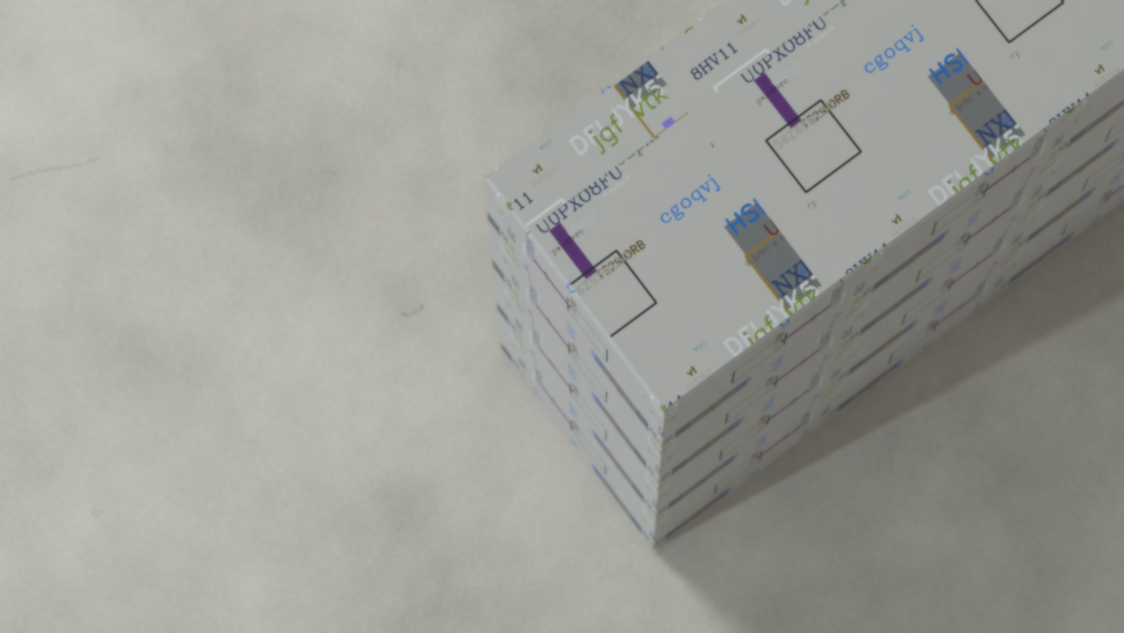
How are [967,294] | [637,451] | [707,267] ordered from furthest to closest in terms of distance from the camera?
[967,294]
[637,451]
[707,267]

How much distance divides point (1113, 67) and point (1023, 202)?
0.253 feet

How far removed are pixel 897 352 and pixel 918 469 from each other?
0.039 m

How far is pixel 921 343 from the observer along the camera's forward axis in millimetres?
1179

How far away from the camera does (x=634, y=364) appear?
99.1cm

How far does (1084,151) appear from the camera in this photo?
106.7 centimetres

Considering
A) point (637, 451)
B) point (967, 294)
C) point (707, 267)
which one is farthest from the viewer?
point (967, 294)

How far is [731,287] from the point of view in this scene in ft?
3.261

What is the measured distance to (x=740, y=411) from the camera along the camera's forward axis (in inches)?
41.95

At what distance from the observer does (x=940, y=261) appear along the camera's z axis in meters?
1.068

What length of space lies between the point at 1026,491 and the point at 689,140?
219 mm

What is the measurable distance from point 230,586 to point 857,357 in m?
0.167

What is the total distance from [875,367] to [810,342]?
4.69 inches

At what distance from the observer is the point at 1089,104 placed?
100.8 centimetres

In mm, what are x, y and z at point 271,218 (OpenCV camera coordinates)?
(-69, -23, 1200)

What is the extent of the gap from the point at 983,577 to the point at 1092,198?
9.6cm

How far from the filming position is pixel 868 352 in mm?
1124

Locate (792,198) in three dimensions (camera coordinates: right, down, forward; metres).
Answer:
(0.046, -0.023, 0.997)

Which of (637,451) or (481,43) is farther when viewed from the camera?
(481,43)

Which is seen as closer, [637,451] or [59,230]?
[637,451]

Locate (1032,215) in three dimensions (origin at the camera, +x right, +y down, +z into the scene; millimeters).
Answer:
(104, -22, 1106)

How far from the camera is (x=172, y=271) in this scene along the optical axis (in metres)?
1.198
